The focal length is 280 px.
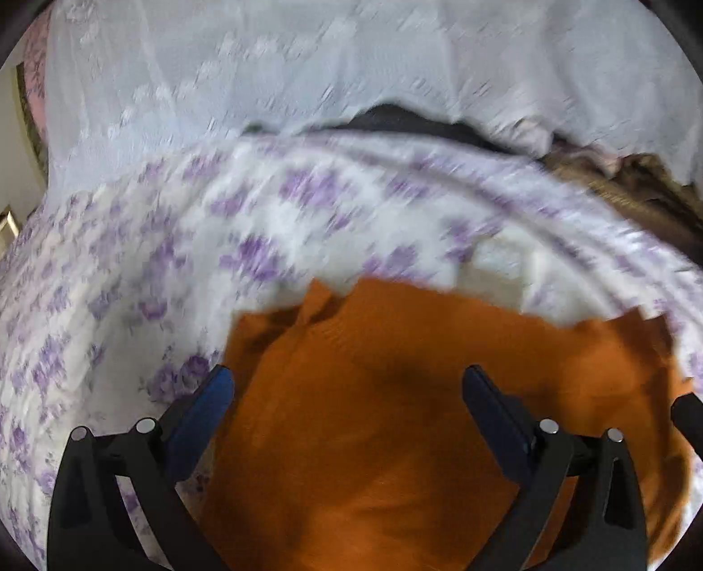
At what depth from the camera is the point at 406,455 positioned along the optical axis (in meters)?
0.11

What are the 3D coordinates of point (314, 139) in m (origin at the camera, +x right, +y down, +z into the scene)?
(-0.045, -0.181, 0.307)

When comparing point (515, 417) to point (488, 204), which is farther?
point (488, 204)

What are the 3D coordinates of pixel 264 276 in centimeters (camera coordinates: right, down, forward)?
(-6.0, -0.7, 18.4)

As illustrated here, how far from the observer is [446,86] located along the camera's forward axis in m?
0.30

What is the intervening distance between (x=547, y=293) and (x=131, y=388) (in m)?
0.29

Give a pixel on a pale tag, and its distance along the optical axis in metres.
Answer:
(494, 274), 0.182 metres

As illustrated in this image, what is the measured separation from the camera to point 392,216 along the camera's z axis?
22.6 cm

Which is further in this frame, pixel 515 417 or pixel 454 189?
pixel 454 189

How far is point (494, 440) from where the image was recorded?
76 millimetres

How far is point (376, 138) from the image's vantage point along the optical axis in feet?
1.05

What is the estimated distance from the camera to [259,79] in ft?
1.08

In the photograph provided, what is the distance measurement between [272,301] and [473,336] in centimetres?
12.4

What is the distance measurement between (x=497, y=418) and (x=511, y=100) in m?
0.40

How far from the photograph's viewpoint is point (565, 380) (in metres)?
0.11

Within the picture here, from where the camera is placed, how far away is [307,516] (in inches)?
3.29

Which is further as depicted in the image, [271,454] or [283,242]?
[283,242]

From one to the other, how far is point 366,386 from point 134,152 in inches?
24.26

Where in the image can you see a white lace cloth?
[305,72]
